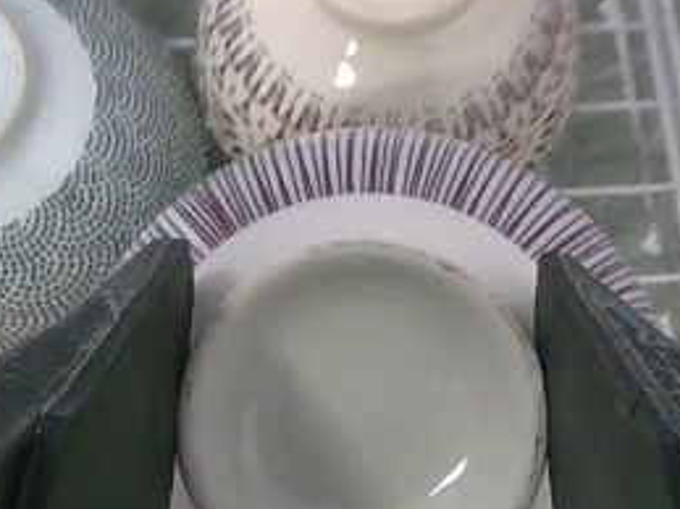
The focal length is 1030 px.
I'm trying to figure out how much farther back pixel (195,195) is than pixel (639,489). Any idea, in mm? Roughly is fine. Format: JSON
Answer:
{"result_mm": 75}
Guess how far pixel (571,421) is from the lens. In mm, please. Roughly is fine. Format: JSON
Answer:
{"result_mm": 126}
Pixel (410,119): more than 600 mm from the lens or not? Format: JSON
Answer:
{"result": false}
